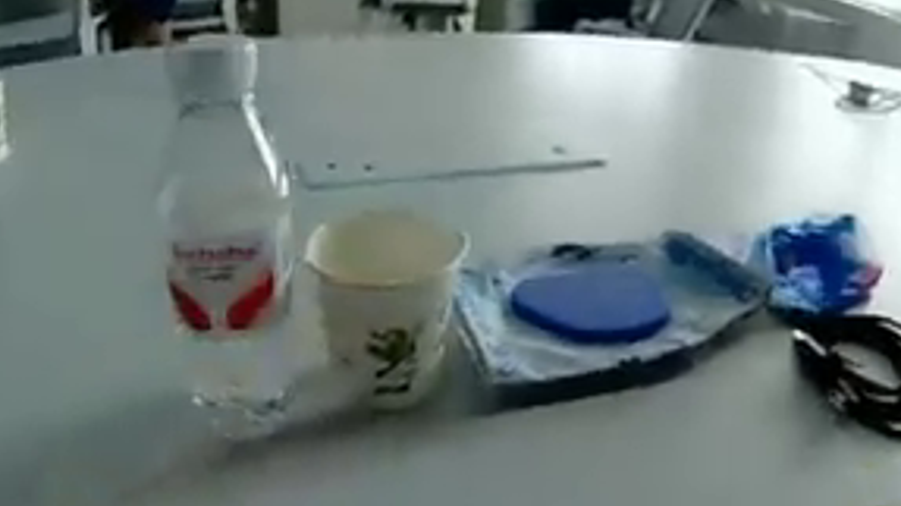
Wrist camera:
* **the white paper cup near 378,315 overall length:** 8.4 centimeters.
* **the white paper cup near 378,315 width:** 6.0 centimeters.
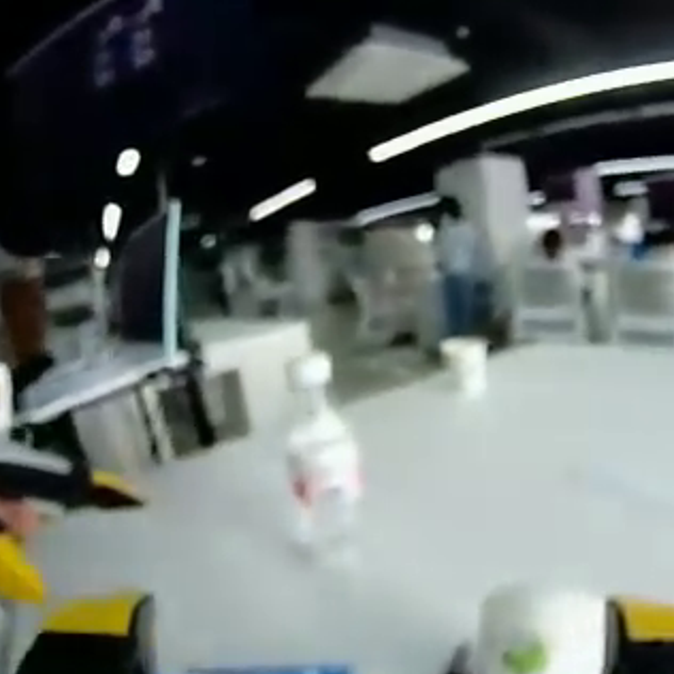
* **the bottle width:** 5.4 centimeters.
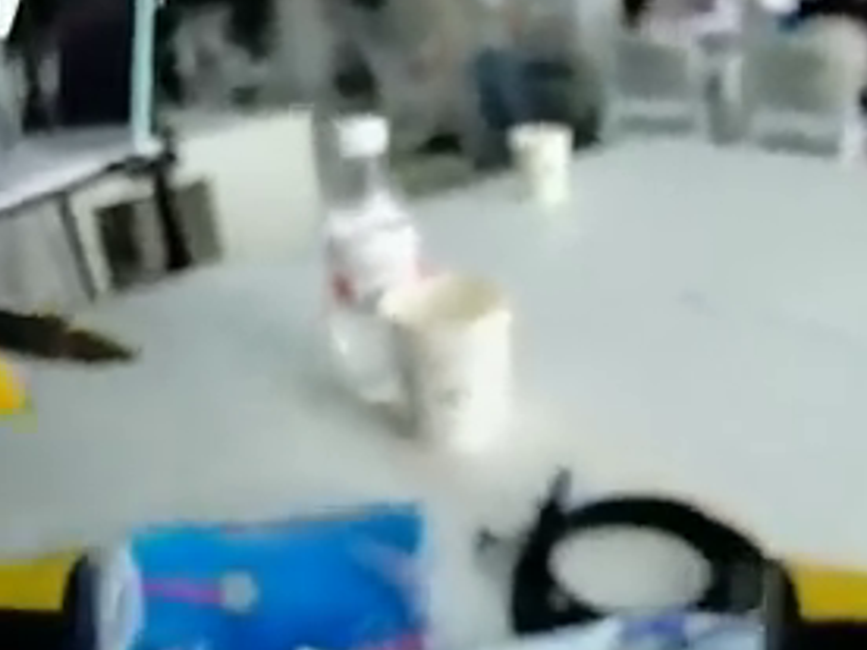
* **the cup near 441,397 width:** 6.3 centimeters.
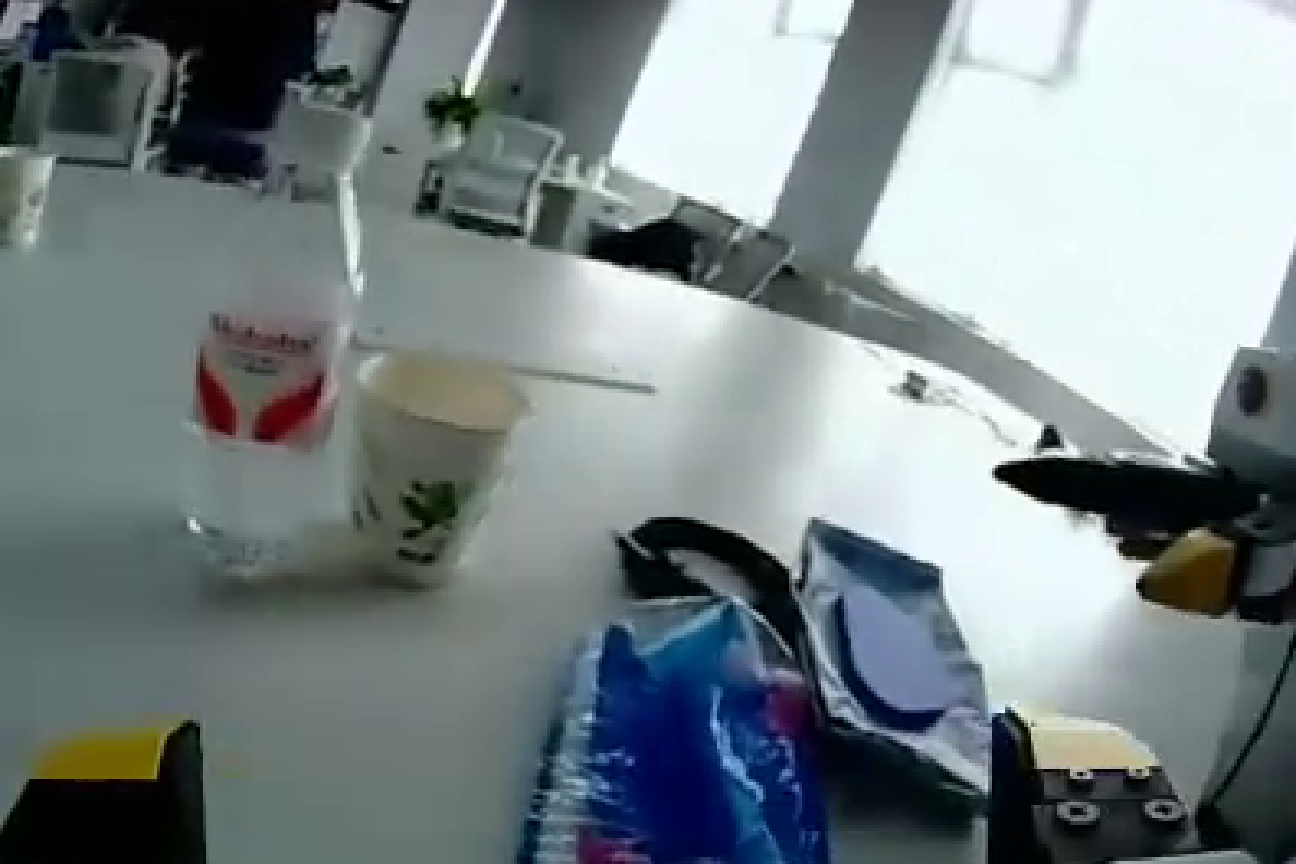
* **the paper cup near 436,394 width:** 5.6 centimeters.
